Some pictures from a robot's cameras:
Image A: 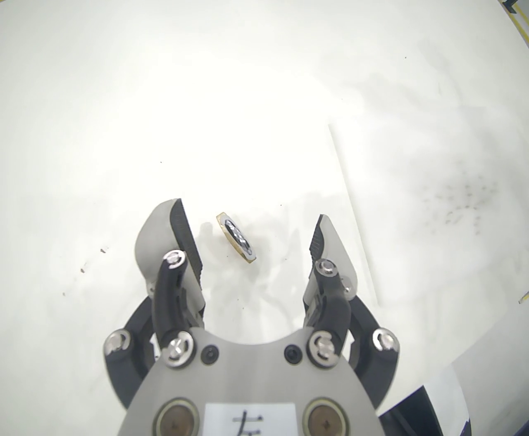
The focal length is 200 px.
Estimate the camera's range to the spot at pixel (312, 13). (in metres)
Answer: 0.220
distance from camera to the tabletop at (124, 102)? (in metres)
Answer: 0.182
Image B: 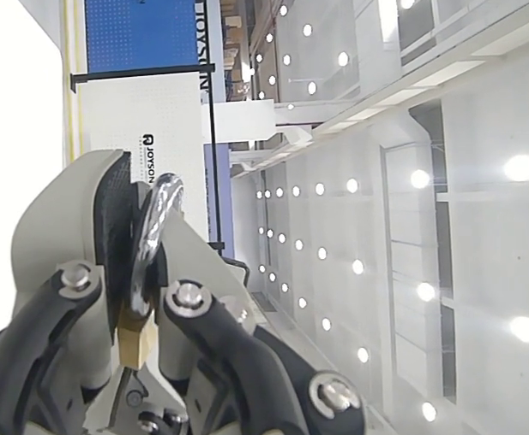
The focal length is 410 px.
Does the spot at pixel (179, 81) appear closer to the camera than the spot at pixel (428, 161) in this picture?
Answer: Yes
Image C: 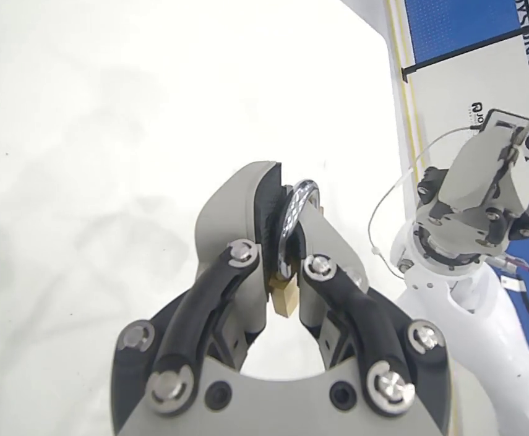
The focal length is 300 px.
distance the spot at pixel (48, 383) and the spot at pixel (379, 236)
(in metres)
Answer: 0.519
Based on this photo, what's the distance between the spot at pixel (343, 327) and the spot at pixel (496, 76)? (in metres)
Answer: 3.297
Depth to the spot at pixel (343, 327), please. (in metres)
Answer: 0.080
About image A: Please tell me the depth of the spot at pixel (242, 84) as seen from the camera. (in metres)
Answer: 0.199
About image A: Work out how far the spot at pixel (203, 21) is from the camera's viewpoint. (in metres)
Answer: 0.201
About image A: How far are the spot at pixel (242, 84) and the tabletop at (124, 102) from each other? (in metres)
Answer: 0.117
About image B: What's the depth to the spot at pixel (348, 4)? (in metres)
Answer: 5.886
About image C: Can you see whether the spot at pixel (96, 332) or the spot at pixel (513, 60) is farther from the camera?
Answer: spot at pixel (513, 60)
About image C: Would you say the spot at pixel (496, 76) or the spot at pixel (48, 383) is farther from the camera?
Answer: spot at pixel (496, 76)
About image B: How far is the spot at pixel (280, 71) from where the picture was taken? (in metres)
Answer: 6.983
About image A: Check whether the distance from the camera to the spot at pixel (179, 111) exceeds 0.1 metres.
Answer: Yes
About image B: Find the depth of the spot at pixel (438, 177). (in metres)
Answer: 5.445
